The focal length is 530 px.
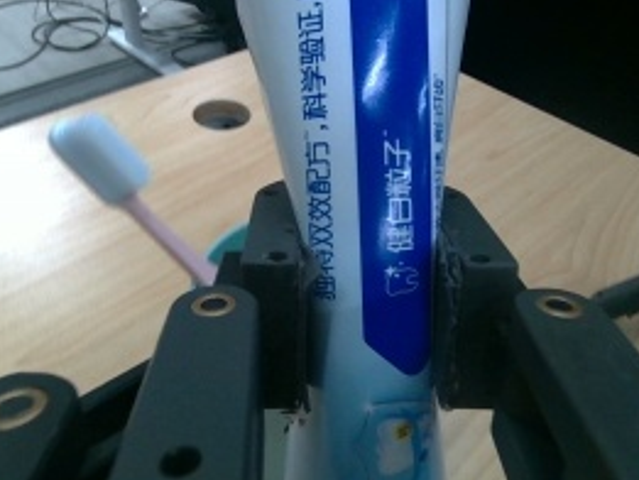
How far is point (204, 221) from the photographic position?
35.6 cm

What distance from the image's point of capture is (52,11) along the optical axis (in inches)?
72.39

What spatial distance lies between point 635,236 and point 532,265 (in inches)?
3.88

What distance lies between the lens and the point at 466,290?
7.9 cm

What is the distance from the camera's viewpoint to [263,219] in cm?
9.3

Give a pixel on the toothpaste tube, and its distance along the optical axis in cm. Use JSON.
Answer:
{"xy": [380, 184], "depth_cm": 8.1}

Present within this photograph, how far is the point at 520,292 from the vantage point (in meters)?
0.078

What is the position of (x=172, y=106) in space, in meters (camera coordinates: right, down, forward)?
(-0.126, -0.114, 0.454)

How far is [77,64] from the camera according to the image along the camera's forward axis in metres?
1.610

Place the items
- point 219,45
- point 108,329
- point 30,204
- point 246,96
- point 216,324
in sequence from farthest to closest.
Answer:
1. point 219,45
2. point 246,96
3. point 30,204
4. point 108,329
5. point 216,324

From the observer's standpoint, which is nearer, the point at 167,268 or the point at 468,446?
the point at 468,446

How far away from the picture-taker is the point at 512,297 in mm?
79

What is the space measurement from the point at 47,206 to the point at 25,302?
0.268 feet

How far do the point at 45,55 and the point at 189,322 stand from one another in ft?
6.123

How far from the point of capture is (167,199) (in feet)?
1.207

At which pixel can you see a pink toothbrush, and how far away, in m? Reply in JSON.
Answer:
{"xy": [126, 184], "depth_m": 0.156}

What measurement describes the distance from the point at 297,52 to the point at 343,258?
3.2cm

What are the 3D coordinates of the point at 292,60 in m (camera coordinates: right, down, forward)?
(-0.004, -0.026, 0.077)

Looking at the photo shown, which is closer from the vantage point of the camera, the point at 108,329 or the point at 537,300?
the point at 537,300
